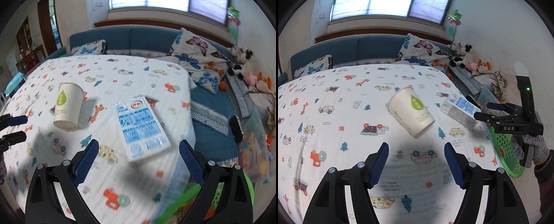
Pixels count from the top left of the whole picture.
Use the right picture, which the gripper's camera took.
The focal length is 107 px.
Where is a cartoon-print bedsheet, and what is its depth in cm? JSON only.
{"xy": [329, 106], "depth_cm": 20.9}
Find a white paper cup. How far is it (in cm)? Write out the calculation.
Position in the image: (411, 112)
Edges: (394, 94), (427, 128)
Span in the image = √((427 - 394)² + (128 - 94)²) = 47 px
Physical span ≈ 8.7 cm
Depth = focal length · physical span / span in the image = 107 · 8.7 / 47 = 19.8 cm
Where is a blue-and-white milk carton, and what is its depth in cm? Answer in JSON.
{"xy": [461, 113], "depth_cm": 25.7}
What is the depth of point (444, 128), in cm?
25.4
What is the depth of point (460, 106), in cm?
26.3
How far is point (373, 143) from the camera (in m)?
0.187
